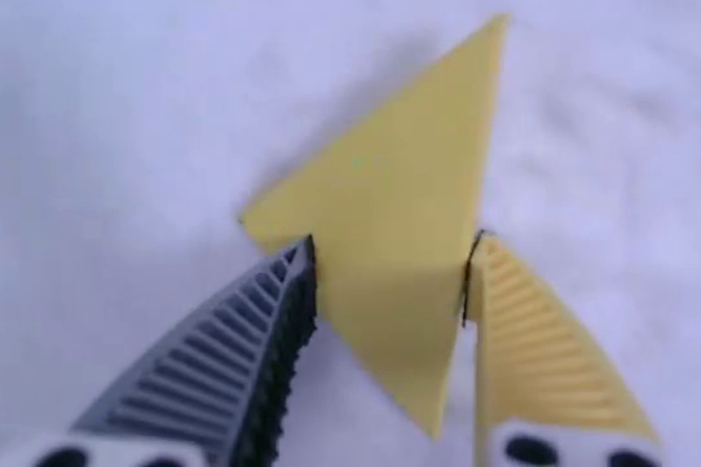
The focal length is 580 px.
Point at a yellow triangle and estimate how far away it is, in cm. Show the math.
Pixel: (387, 195)
Edges: (269, 191), (475, 227)
Apparent span = √((475 - 269)² + (227 - 191)²) = 209 px
Actual span ≈ 4.3 cm
Depth = focal length × actual span / apparent span = 580 × 4.3 / 209 = 11.9 cm
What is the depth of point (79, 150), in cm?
12.5
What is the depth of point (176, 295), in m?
0.134
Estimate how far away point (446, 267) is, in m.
0.116
